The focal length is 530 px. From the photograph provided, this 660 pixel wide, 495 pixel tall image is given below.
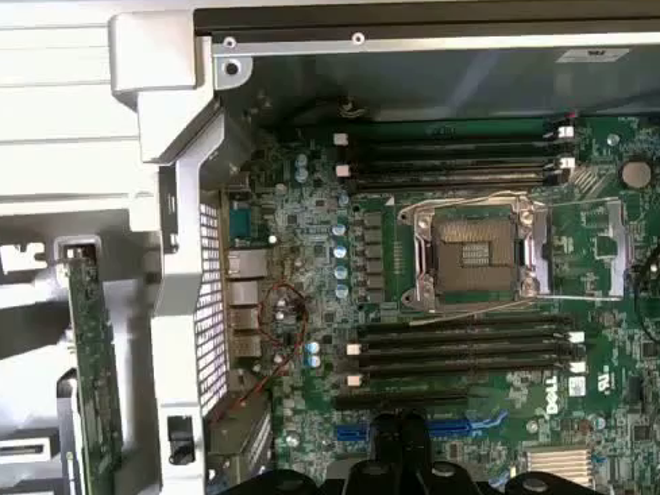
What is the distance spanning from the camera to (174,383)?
211 millimetres

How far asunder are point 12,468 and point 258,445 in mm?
192

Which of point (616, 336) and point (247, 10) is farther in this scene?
point (616, 336)

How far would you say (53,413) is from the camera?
36.9 cm

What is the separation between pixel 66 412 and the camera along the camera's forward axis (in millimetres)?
298

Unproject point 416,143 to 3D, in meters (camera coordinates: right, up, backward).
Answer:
(0.059, 0.070, -0.361)

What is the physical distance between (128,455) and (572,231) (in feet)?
1.125

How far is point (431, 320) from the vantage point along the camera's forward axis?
0.351 metres

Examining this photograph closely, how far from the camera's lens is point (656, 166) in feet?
1.163

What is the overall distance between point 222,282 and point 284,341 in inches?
2.36

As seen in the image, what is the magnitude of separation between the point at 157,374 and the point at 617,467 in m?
0.322

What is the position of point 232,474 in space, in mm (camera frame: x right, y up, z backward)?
(-46, -109, -251)

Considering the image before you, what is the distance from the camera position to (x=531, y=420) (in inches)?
14.02

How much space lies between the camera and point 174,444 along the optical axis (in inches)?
8.32

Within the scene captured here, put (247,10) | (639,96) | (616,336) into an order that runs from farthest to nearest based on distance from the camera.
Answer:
1. (616,336)
2. (639,96)
3. (247,10)

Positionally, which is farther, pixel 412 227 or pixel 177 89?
pixel 412 227

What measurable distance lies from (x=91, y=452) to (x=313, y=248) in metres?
0.181

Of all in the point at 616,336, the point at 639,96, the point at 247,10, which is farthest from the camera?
the point at 616,336

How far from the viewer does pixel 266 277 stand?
0.363 meters

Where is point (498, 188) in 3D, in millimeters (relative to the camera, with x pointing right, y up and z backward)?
(115, 40, -358)

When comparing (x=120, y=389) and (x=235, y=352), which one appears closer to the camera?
(x=235, y=352)

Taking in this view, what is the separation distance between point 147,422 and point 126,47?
10.34 inches

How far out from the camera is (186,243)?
0.750 feet
